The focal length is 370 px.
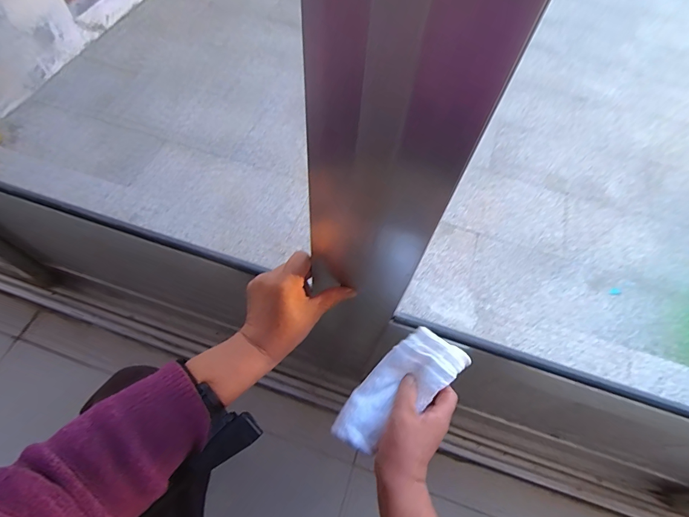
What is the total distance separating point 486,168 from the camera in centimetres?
138.1

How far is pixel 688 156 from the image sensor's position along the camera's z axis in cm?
147.2

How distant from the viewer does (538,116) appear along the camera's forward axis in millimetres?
1525

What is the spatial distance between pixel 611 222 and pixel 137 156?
1.667 m

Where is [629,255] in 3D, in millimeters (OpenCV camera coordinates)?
(946, -9, 1236)

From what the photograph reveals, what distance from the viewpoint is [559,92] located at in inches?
63.01

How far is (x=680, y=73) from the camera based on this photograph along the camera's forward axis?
1.672 m

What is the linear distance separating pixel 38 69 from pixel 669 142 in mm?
2473

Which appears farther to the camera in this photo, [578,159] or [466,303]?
[578,159]

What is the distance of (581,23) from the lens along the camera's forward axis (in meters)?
1.862

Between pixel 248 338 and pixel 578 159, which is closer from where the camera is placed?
pixel 248 338

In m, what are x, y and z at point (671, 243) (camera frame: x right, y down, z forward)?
(1.110, -0.052, 1.265)

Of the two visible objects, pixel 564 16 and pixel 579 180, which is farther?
pixel 564 16

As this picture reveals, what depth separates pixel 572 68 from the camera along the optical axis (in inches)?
66.15

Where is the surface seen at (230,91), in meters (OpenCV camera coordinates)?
(-0.445, -0.653, 1.455)

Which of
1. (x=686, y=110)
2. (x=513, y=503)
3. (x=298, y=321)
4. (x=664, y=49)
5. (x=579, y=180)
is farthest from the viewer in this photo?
(x=664, y=49)

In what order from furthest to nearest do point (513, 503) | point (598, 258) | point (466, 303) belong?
point (598, 258), point (466, 303), point (513, 503)

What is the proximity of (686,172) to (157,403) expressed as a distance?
6.234 ft

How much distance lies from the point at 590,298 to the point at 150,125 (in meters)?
1.627

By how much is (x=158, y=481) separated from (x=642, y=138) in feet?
6.296

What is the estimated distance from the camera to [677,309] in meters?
1.140

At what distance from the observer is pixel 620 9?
196.0cm

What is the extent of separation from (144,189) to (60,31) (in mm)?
829
